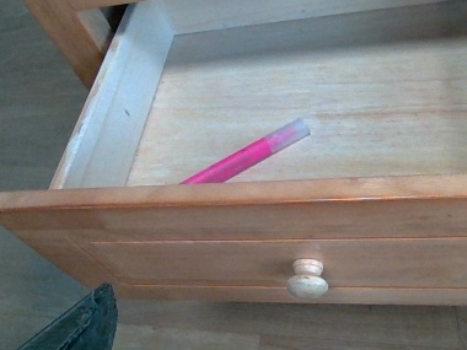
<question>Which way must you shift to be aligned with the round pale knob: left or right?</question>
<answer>right</answer>
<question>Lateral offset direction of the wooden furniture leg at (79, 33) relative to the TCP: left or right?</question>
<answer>left</answer>
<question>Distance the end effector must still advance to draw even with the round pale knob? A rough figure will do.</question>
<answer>14 cm</answer>
